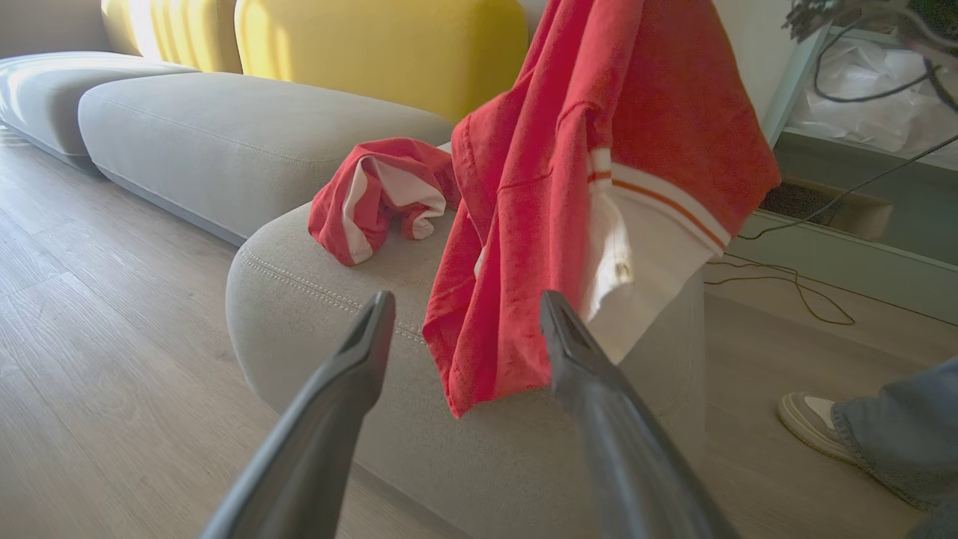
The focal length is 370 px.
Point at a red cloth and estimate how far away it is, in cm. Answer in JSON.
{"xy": [394, 180], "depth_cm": 37.7}
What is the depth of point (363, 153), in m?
0.34
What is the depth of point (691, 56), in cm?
18.5
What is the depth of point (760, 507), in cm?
56.1
